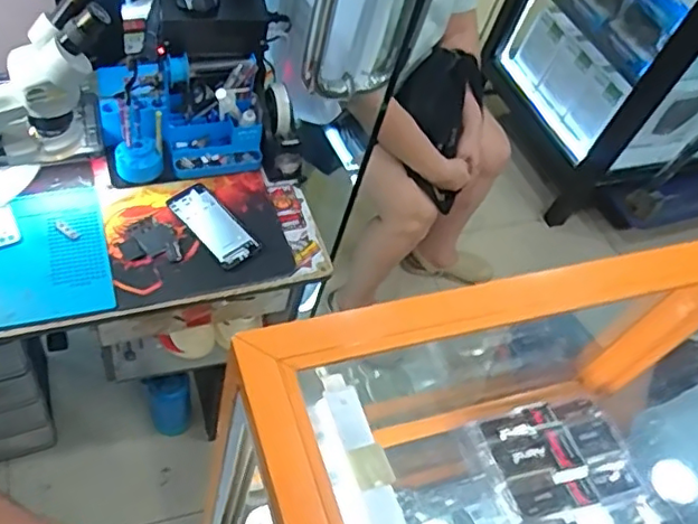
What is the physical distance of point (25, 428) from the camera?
125.9 cm

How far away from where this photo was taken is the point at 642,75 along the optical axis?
1.765 metres

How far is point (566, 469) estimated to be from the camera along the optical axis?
698mm

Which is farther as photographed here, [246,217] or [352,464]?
[246,217]

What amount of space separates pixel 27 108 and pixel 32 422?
2.501 feet

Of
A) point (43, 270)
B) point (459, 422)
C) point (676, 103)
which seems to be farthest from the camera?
point (676, 103)

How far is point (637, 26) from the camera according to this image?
1775mm

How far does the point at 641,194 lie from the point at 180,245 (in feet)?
4.838

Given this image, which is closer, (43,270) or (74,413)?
(43,270)

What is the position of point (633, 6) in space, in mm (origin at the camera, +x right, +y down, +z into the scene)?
(689, -644, 1761)

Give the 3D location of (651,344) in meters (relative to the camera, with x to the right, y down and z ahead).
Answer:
(0.286, 0.078, 0.712)

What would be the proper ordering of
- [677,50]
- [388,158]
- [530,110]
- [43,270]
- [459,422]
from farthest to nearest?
[530,110], [677,50], [388,158], [43,270], [459,422]

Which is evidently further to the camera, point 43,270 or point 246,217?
point 246,217

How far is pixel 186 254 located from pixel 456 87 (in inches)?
29.04

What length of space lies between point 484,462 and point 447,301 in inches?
10.42

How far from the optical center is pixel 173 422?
4.749ft

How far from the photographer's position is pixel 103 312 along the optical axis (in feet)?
2.796

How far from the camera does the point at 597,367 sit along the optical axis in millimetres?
775

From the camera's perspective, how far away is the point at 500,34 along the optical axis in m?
2.222

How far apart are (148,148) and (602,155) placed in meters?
1.383

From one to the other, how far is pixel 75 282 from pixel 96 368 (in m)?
0.697

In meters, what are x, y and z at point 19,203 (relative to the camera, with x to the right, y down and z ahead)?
(-0.504, -0.089, 0.905)

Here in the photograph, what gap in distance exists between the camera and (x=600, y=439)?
2.381 ft
